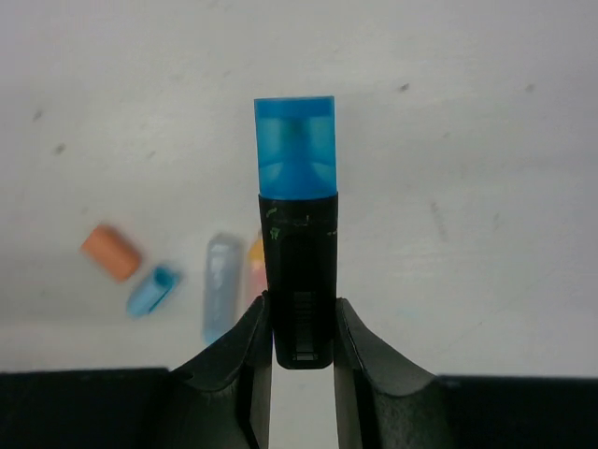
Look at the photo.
1. Depth of the surface at <156, 314> from the viewer?
Options: 11.5 inches | 20.5 inches | 36.7 inches | 65.7 inches
11.5 inches
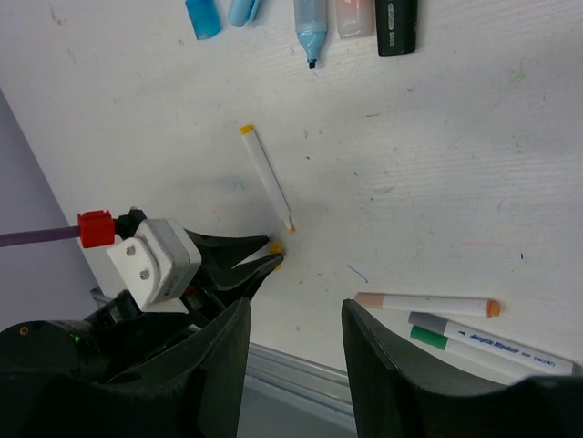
2. Depth of the surface at <305, 236> from the viewer?
Options: 28.8 inches | 14.0 inches | 59.4 inches
14.0 inches
